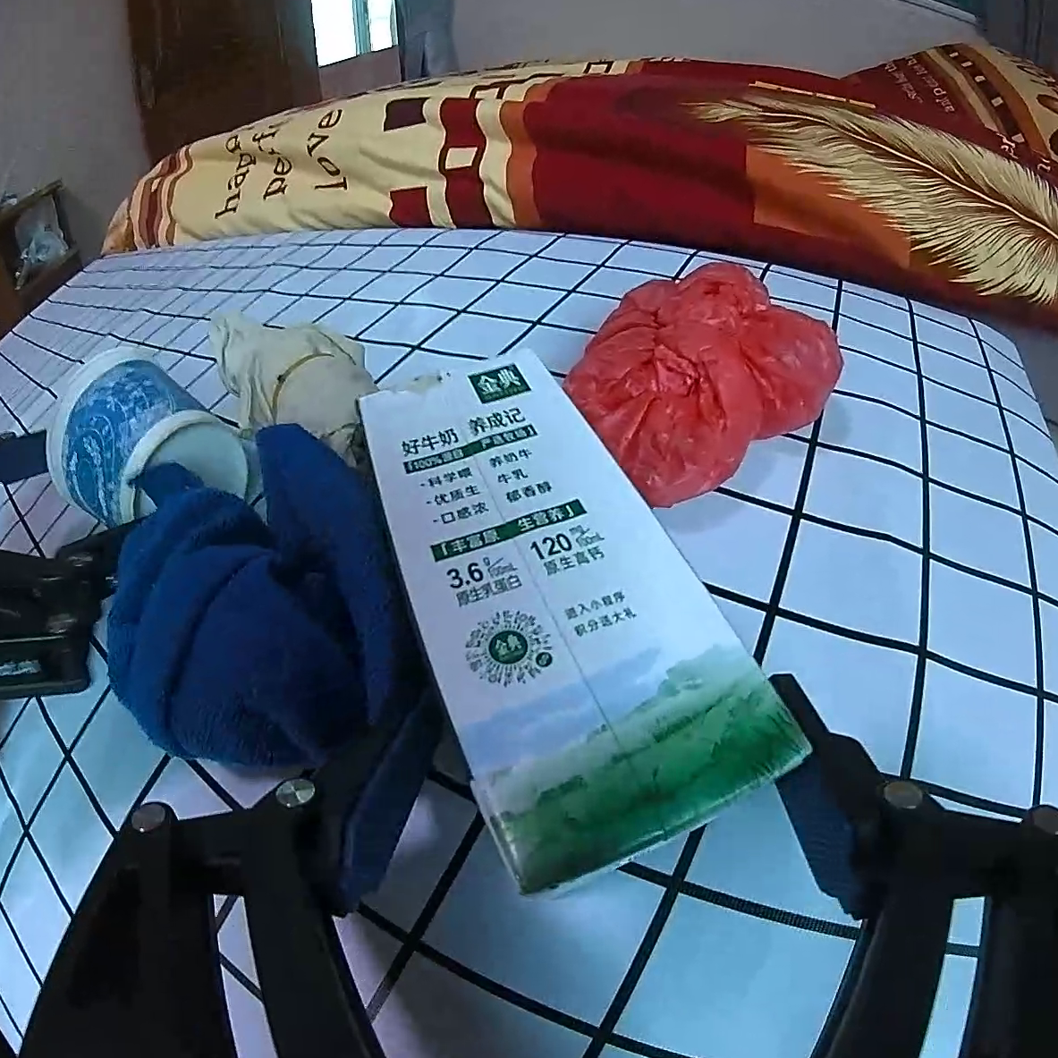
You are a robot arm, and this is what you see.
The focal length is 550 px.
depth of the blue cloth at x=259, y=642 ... 9.6 centimeters
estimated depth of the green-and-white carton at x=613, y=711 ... 8.4 centimeters
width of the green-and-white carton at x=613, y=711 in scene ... 4.9 centimeters
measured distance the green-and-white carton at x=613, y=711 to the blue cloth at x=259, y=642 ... 7.3 centimeters
